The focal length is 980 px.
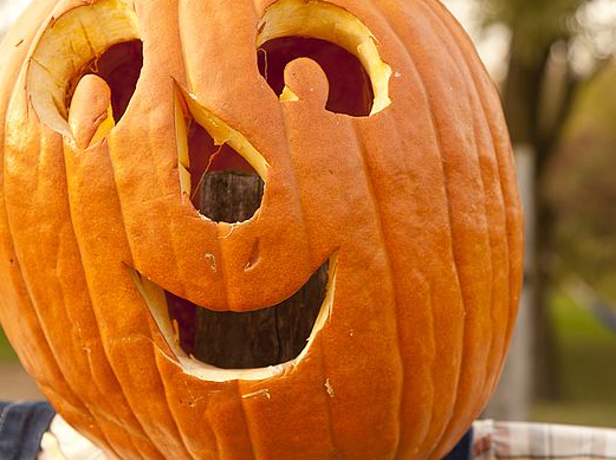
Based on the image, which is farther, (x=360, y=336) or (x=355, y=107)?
(x=355, y=107)

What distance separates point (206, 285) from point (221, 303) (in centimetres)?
3

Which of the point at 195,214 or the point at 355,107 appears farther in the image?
the point at 355,107

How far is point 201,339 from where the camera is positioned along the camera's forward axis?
1.41 m

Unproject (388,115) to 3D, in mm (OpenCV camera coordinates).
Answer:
(101, -143, 1236)

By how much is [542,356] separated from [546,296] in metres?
0.59

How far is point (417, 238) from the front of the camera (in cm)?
123

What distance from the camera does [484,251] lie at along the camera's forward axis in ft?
4.22

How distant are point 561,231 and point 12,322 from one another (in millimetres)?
19885

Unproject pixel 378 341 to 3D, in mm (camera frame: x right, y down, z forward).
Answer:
(88, 138, 1210)

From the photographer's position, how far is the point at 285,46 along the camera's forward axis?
148 cm

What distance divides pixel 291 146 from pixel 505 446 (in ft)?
2.25

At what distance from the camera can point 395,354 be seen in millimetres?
1223

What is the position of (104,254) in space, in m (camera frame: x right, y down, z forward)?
(-0.25, 0.03, 1.23)

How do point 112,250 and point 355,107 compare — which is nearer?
point 112,250

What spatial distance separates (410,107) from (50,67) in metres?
0.49

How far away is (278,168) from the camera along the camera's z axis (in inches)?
46.7

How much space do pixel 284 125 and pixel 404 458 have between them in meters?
0.47

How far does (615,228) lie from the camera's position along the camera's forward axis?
20.5 metres

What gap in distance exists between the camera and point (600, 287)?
19.1 metres

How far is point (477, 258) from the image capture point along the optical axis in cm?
128
